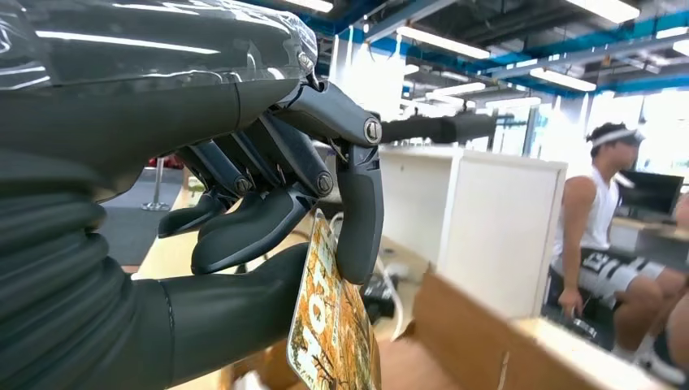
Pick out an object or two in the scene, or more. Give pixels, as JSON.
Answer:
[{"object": "orange-yellow patterned room key card", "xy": [329, 342]}]

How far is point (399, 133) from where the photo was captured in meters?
0.502
